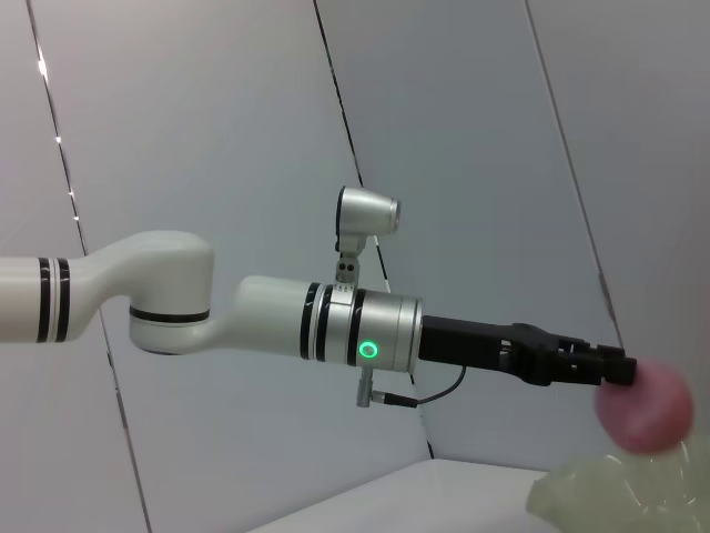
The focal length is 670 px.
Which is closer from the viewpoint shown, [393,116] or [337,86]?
[393,116]

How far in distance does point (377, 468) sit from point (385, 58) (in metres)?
0.570

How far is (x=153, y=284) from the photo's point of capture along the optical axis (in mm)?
487

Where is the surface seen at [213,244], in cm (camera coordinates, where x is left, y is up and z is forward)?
(20.2, 3.1, 91.3)

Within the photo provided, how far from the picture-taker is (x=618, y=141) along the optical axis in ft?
2.011

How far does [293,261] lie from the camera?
0.959 metres

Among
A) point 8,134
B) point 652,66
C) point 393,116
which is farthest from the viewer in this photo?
point 393,116

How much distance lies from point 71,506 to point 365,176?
583 millimetres

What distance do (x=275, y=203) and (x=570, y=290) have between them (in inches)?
17.53

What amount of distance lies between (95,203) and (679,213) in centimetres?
66.9

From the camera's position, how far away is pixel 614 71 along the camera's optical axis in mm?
604

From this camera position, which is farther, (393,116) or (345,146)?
(345,146)

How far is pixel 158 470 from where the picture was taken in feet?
2.755

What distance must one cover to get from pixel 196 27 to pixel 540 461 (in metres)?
0.735

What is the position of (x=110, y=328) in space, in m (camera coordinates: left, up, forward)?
(0.313, -0.075, 0.842)

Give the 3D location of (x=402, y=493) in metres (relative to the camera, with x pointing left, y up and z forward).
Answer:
(-0.050, -0.284, 0.849)

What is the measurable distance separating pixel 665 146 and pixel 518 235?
205mm

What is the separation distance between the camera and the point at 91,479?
80.6cm

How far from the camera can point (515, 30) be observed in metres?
0.696

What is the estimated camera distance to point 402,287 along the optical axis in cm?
98.1

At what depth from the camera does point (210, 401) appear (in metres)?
0.879

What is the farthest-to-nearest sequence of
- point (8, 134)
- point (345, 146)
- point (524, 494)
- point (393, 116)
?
point (345, 146)
point (393, 116)
point (8, 134)
point (524, 494)

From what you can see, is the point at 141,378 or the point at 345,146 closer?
the point at 141,378
